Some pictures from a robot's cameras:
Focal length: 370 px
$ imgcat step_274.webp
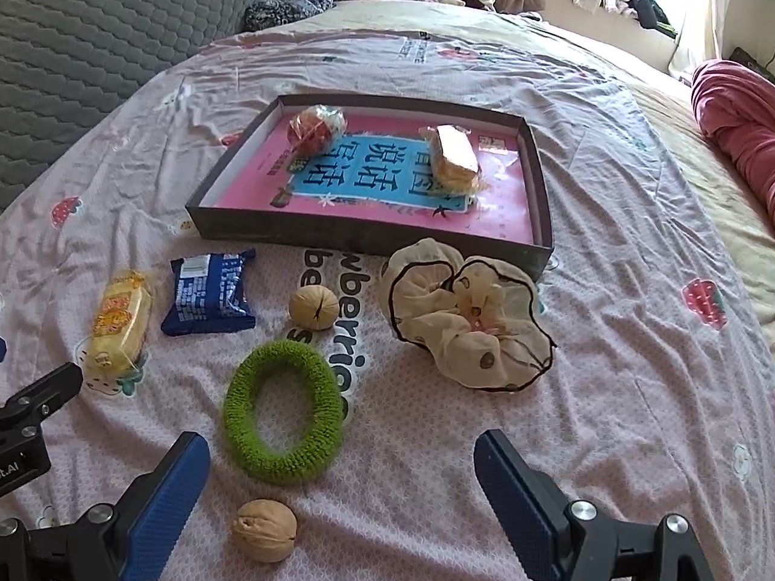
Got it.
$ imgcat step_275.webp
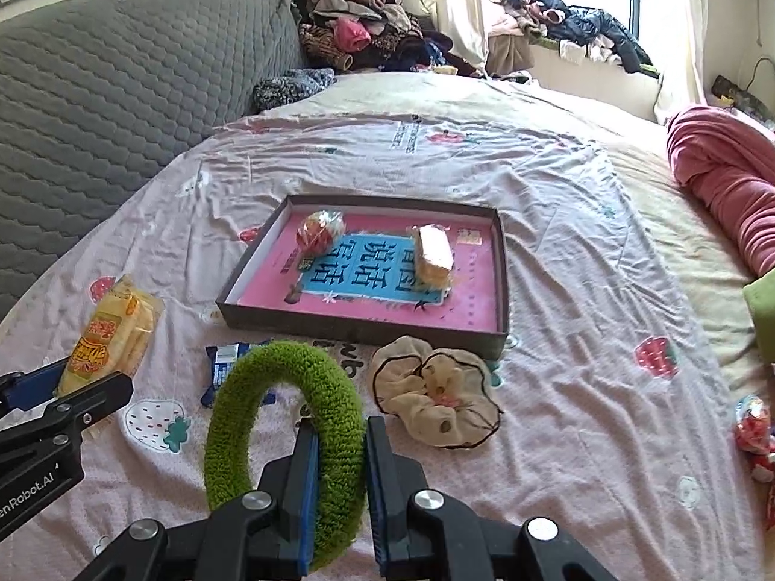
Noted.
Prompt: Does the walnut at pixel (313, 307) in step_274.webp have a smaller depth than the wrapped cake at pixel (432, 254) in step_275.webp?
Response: yes

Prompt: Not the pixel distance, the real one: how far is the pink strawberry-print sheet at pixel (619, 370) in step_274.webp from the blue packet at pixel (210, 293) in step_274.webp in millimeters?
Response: 297 mm

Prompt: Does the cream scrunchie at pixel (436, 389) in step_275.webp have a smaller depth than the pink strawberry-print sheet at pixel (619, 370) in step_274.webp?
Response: no

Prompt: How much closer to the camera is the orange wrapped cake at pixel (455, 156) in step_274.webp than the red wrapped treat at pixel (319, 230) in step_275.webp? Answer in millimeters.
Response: 128 mm

